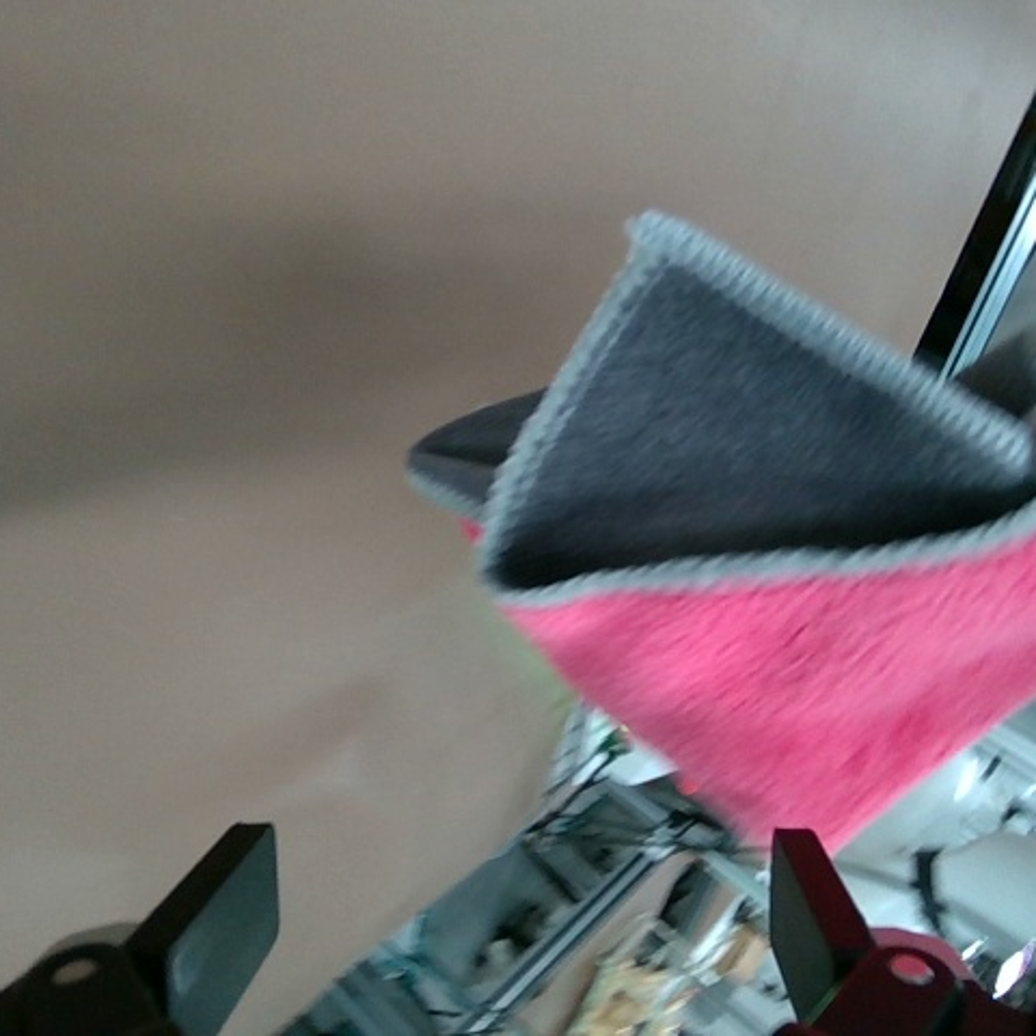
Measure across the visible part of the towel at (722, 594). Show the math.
Physical span ~ 11.4 cm
Edges: (615, 717), (921, 369)
Apparent span = sqrt((921 - 615)**2 + (717 - 369)**2) = 463 px
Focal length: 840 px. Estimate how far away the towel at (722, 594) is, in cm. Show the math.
Distance = focal length * physical span / apparent span = 840 * 11.4 / 463 = 20.7 cm
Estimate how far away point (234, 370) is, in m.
0.388
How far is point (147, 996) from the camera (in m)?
0.100
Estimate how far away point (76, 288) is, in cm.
31.3
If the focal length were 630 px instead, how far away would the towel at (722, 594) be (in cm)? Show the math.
Distance = focal length * physical span / apparent span = 630 * 11.4 / 463 = 15.5 cm
